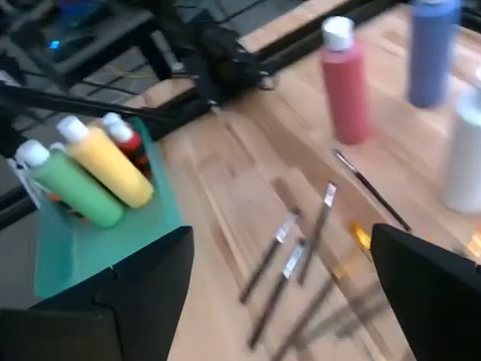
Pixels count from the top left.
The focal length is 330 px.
<question>If I nudge the yellow bottle at 92,148 horizontally to decrease its separation from the gripper, does it move left or right?</question>
<answer>right</answer>
<question>Which side of the green bottle at 56,171 would you tap to send it away from the middle of the picture, left or right?</question>
<answer>right</answer>
<question>If the yellow bottle at 92,148 swapped spots with whatever lies at the centre of the frame, would the yellow bottle at 92,148 head left or right?</question>
<answer>right</answer>
<question>Which direction, left or right, would you tug the green bottle at 56,171 to get it nearer the middle of the image?</question>
<answer>right</answer>
